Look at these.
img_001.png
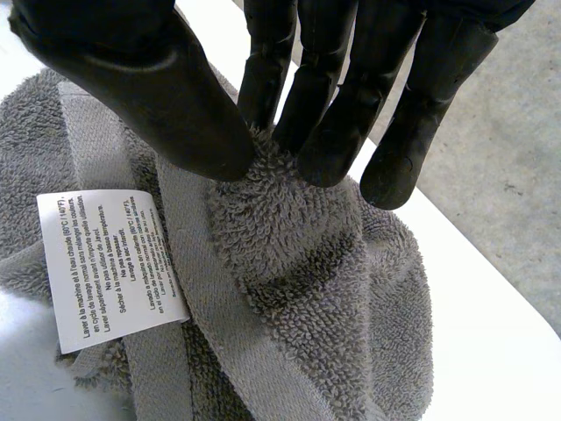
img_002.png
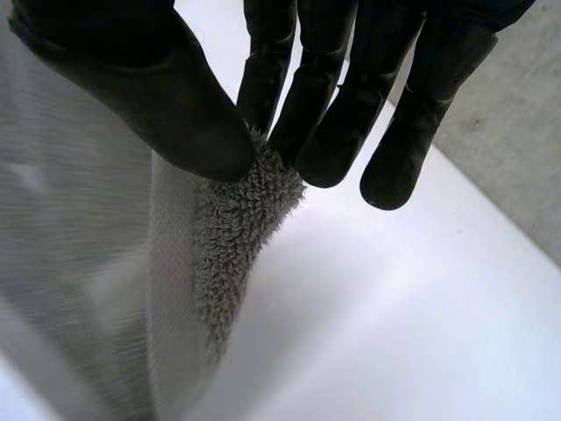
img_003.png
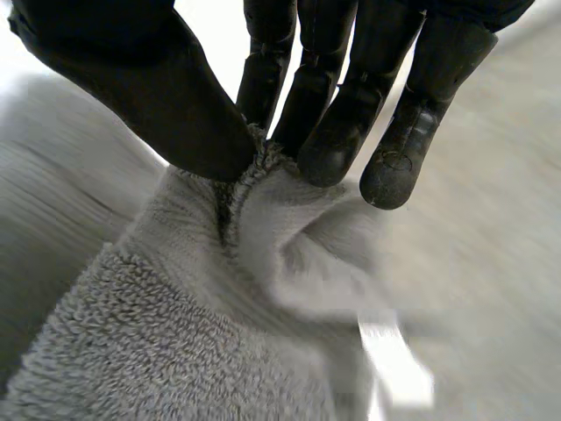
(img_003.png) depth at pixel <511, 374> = 47.7 centimetres
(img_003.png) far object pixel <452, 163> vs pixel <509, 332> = pixel <452, 163>
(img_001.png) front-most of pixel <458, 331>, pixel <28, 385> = pixel <28, 385>
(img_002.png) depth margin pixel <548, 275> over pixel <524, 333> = 12.2 centimetres
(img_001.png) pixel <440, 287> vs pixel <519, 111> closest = pixel <440, 287>
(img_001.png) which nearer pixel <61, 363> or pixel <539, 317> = pixel <61, 363>
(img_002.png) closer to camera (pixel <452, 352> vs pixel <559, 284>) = pixel <452, 352>
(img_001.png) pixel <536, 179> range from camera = 54.2 centimetres
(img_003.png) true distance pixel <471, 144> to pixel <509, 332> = 34.8 centimetres
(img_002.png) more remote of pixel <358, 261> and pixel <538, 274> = pixel <538, 274>
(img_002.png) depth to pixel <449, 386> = 29.4 centimetres
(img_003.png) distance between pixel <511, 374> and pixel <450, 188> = 31.8 centimetres
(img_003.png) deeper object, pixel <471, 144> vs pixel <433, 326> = pixel <471, 144>
